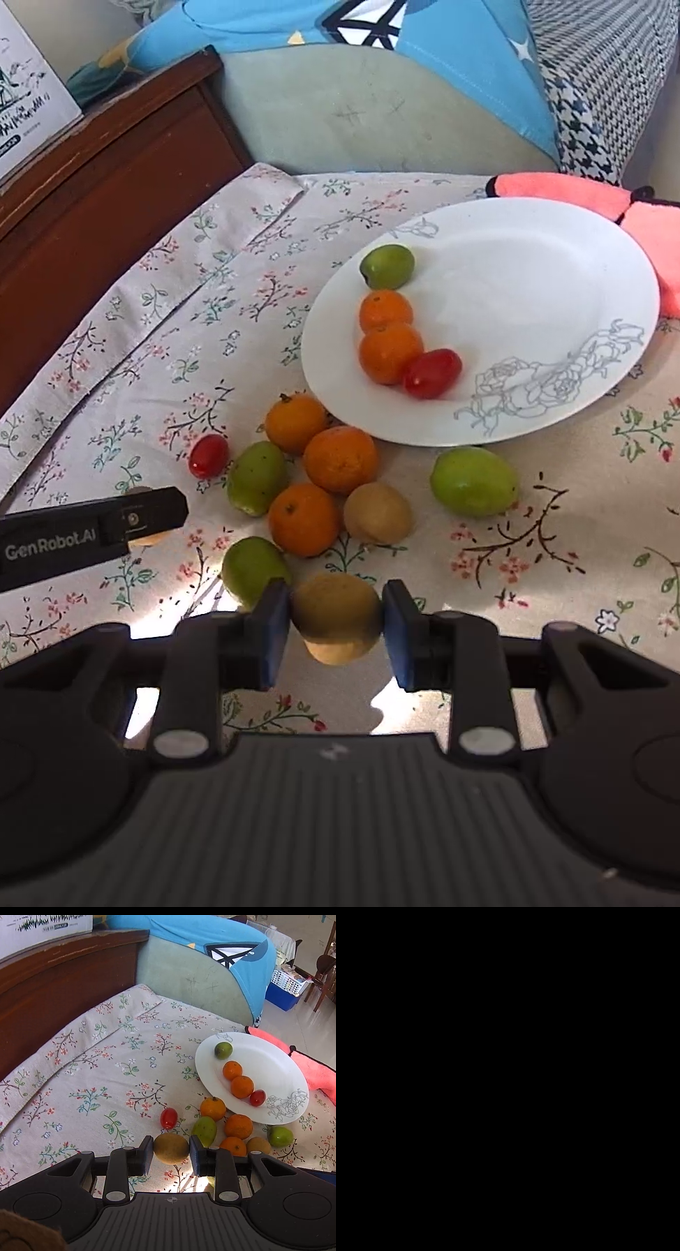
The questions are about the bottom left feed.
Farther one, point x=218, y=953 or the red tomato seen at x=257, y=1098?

point x=218, y=953

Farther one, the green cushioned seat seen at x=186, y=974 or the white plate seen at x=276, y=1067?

the green cushioned seat

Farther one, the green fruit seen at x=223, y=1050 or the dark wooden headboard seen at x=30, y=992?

the green fruit

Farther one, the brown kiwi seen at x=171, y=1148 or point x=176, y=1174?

point x=176, y=1174

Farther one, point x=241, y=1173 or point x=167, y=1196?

point x=241, y=1173

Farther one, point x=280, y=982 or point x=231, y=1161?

point x=280, y=982

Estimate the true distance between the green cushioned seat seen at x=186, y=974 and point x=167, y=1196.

approximately 45.7cm

